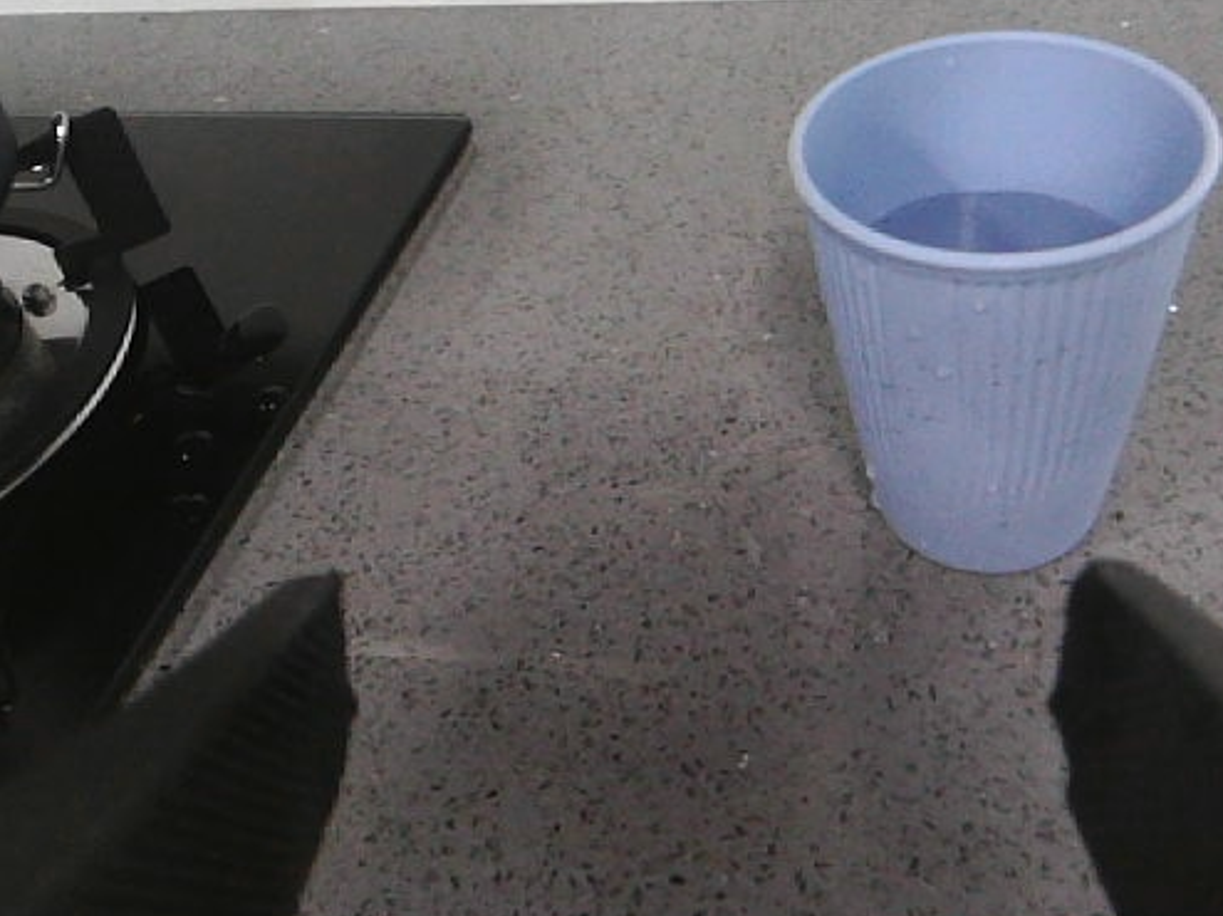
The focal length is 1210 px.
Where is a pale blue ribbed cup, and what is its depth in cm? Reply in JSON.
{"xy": [996, 365], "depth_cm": 22.9}
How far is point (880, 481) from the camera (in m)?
0.286
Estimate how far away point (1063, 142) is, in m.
0.271
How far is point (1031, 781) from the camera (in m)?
0.252
